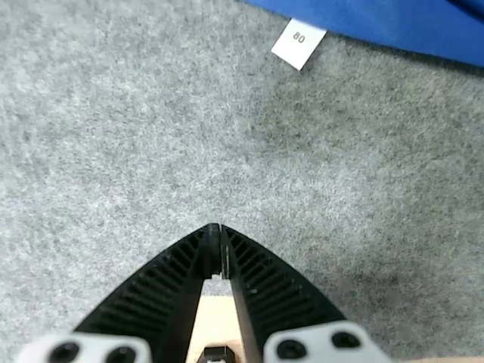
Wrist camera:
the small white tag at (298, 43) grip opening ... 1.4cm
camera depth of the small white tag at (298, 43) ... 13.6cm
